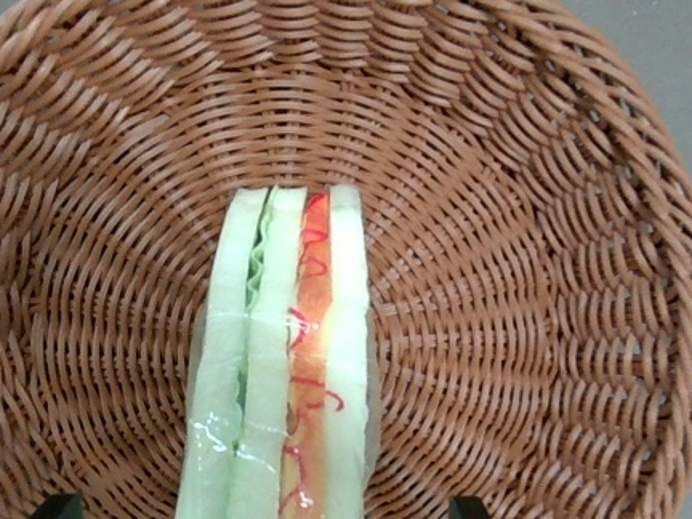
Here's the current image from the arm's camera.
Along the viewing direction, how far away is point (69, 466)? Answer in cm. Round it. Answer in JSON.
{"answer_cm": 24}

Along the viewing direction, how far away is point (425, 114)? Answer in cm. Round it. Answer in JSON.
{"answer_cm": 25}

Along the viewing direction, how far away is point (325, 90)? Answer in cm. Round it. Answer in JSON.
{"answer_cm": 25}

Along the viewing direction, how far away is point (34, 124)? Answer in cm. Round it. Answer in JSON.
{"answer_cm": 22}

